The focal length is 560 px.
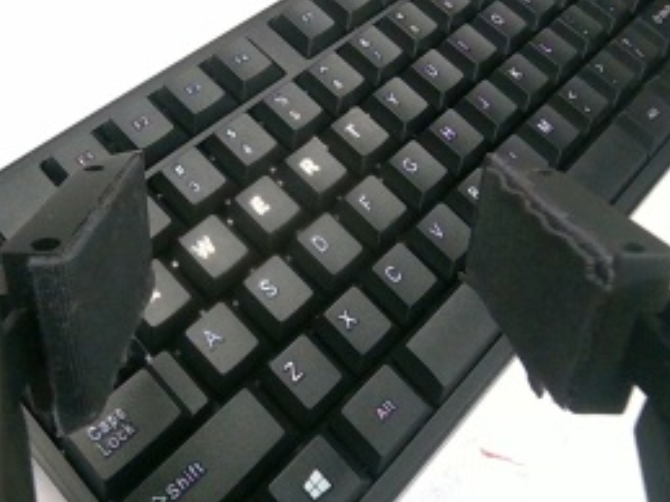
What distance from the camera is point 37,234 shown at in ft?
0.247

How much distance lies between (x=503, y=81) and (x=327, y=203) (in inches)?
3.06

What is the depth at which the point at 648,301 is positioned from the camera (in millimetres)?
78

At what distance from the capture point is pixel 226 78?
165 millimetres

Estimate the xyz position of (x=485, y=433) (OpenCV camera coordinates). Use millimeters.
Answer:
(40, 49, 157)

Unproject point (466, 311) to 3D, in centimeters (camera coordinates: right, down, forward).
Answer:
(3.4, 1.6, 15.2)

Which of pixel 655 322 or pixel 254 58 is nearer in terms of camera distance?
pixel 655 322

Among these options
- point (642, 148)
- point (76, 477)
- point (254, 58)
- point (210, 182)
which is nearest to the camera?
point (76, 477)

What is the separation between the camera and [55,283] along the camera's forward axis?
2.81 inches

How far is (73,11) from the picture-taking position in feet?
0.610

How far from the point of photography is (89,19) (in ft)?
0.610

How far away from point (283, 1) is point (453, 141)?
0.073m

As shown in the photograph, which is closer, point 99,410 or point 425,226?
point 99,410

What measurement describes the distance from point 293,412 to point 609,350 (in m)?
0.073

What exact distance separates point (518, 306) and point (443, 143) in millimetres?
86

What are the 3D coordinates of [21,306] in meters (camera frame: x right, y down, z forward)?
(-0.044, 0.008, 0.074)

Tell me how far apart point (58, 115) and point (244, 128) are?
0.205 ft

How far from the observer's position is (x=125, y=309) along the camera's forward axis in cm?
9.5

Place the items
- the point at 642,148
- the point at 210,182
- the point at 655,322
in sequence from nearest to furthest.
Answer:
the point at 655,322, the point at 210,182, the point at 642,148

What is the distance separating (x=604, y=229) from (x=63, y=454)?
0.367 feet

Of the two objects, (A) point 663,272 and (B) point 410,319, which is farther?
(B) point 410,319

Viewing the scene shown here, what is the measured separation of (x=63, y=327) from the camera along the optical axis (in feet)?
0.241

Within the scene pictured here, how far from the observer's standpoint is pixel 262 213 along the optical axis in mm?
146
